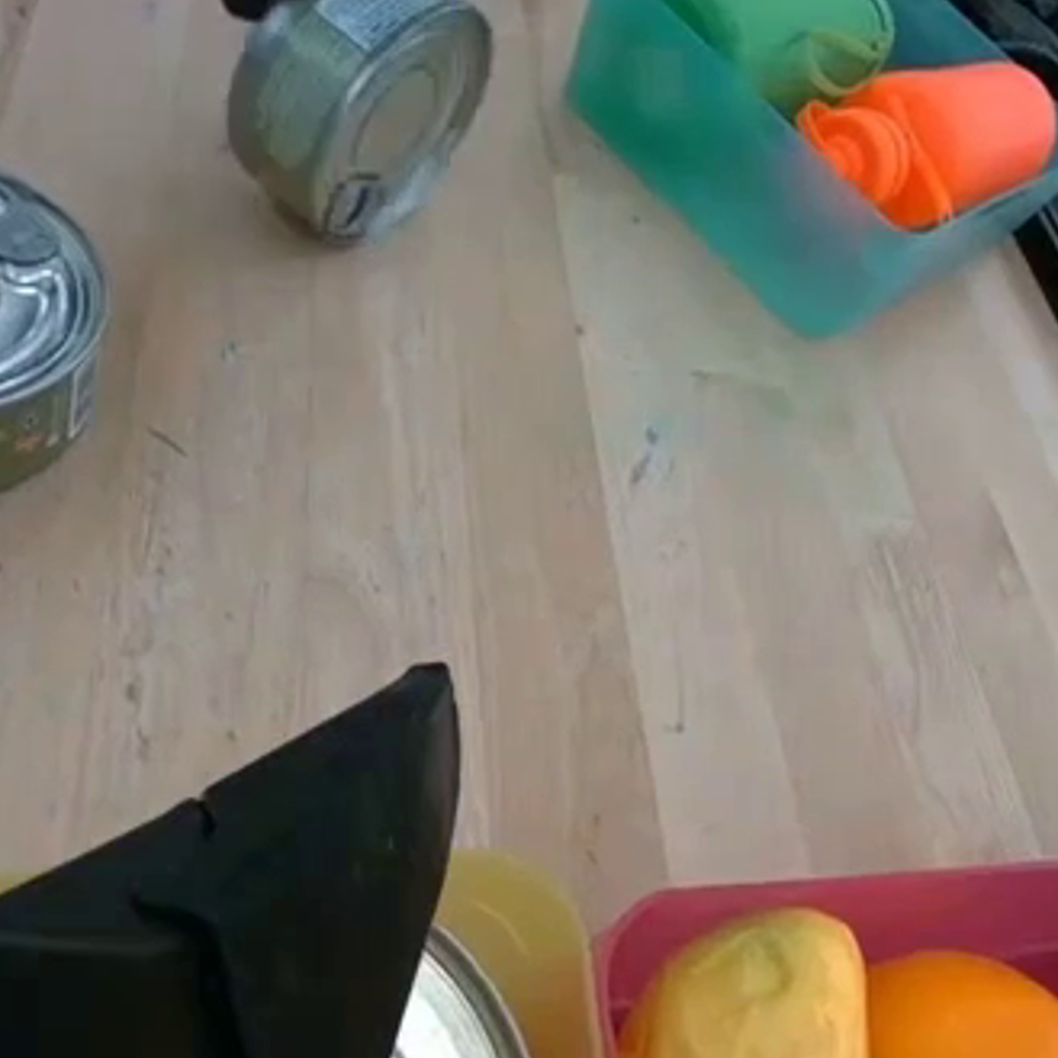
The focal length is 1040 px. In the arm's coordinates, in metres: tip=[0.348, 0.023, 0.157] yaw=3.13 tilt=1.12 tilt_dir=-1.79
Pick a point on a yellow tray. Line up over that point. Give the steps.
Yellow tray: at (509, 914)
Spot straight below the gripper: (495, 976)
Offset right in the image ≈ 0.001 m
Offset up in the image ≈ 0.011 m
Image right, in the arm's axes = (cos(yaw), sin(yaw)) = (cos(3.13), sin(3.13)) = (-1.000, 0.012)
Image up, in the arm's axes = (-sin(yaw), cos(yaw)) = (-0.012, -1.000)
Move = offset right × image right + offset up × image up = 0.001 × (-1.000, 0.012) + 0.011 × (-0.012, -1.000) = (-0.001, -0.011) m
Target = tip + move = (0.348, 0.023) + (-0.001, -0.011) = (0.347, 0.012) m
Length of the move = √((-0.001)² + (-0.011)²) = 0.011 m
Lined up before moving (within 0.02 m)? 0.011 < 0.02, so yes
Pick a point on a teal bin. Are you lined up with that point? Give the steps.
Teal bin: at (831, 265)
Spot straight below the gripper: (495, 976)
Offset right in the image ≈ 0.114 m
Offset up in the image ≈ 0.301 m
Image right, in the arm's axes = (cos(yaw), sin(yaw)) = (cos(3.13), sin(3.13)) = (-1.000, 0.012)
Image up, in the arm's axes = (-sin(yaw), cos(yaw)) = (-0.012, -1.000)
Move = offset right × image right + offset up × image up = 0.114 × (-1.000, 0.012) + 0.301 × (-0.012, -1.000) = (-0.118, -0.300) m
Target = tip + move = (0.348, 0.023) + (-0.118, -0.300) = (0.230, -0.277) m
Length of the move = √((-0.118)² + (-0.300)²) = 0.322 m
Lined up (within 0.02 m)? 0.322 ≥ 0.02, so no
